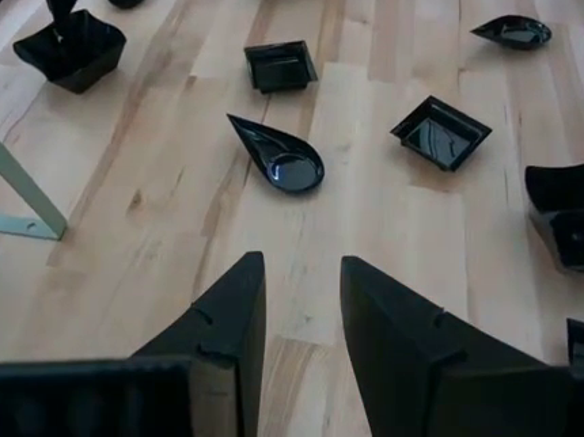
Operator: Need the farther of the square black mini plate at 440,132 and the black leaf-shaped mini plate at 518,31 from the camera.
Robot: The black leaf-shaped mini plate
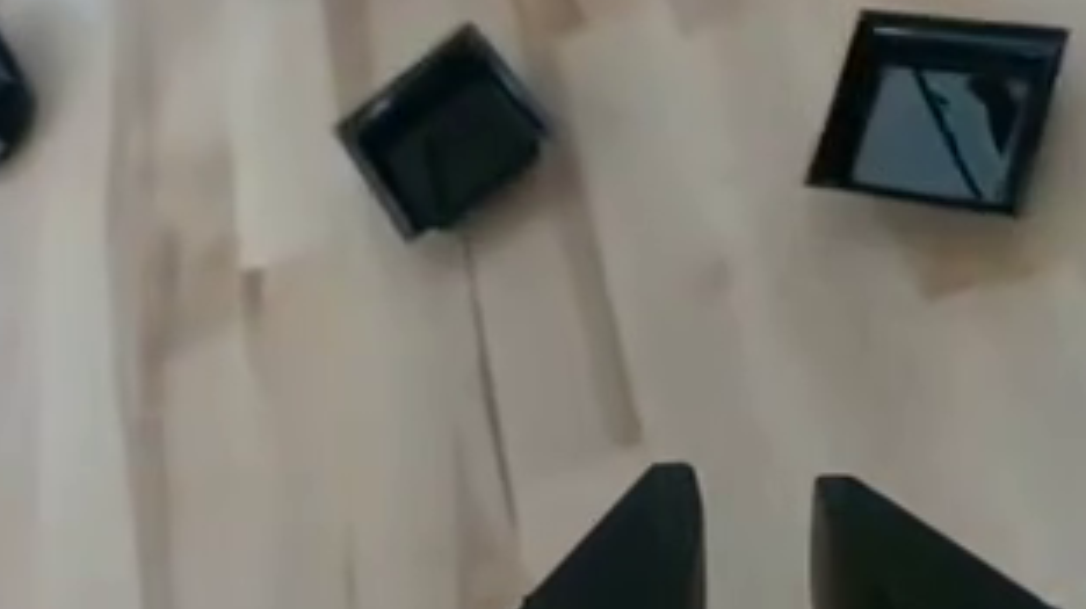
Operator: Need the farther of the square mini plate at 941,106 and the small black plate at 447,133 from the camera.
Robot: The small black plate
